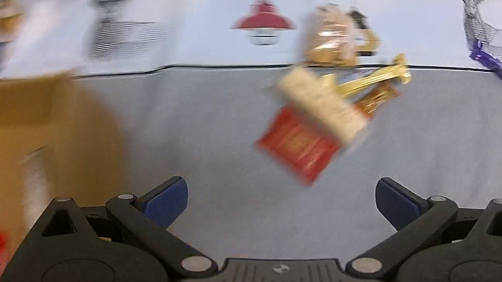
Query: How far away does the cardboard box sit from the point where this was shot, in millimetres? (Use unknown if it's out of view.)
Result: 262 mm
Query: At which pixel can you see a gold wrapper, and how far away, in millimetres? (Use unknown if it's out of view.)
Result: (377, 79), 346 mm
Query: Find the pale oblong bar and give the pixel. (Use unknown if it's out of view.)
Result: (323, 103)
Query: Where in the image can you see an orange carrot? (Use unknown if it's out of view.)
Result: unknown
